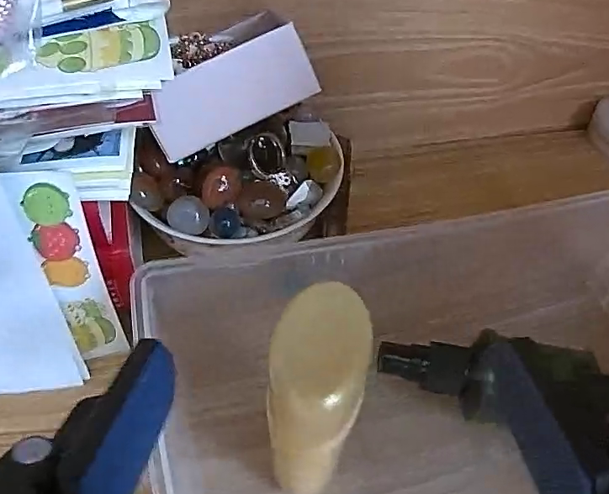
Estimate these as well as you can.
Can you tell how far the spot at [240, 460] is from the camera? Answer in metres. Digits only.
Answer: 0.204
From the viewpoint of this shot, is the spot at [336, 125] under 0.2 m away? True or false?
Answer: false
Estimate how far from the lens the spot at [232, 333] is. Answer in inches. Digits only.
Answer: 8.2
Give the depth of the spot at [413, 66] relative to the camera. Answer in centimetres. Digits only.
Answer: 30.2
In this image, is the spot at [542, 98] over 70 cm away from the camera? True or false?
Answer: false
